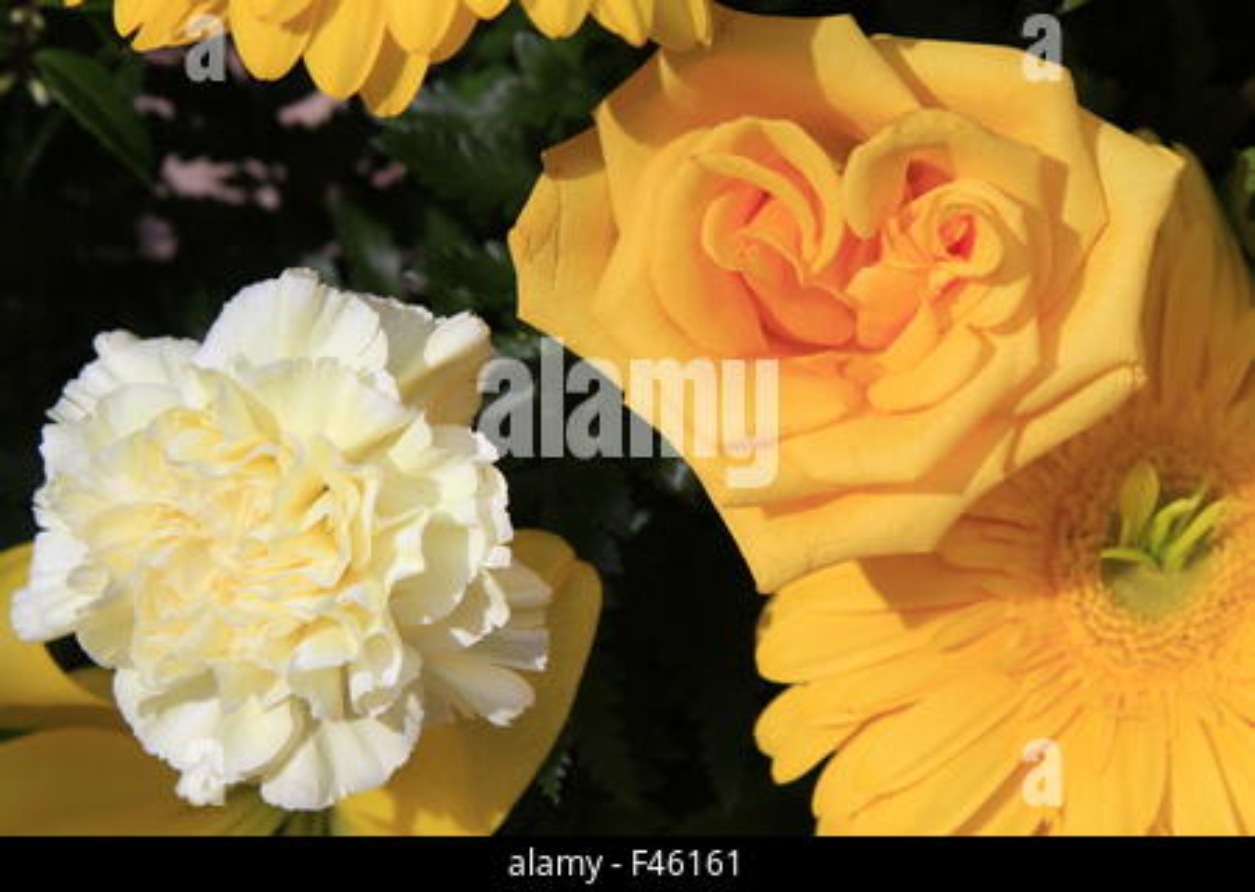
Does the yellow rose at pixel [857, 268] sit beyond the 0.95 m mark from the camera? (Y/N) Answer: N
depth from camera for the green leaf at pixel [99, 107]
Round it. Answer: around 0.47 m
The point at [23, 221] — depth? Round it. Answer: around 0.53 m
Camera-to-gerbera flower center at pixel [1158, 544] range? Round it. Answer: around 0.47 m
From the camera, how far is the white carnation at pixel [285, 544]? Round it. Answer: around 0.41 m
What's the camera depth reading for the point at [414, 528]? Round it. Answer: around 0.40 m
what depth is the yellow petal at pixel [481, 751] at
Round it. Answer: around 0.44 m
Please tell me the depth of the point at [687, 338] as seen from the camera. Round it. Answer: around 0.41 m
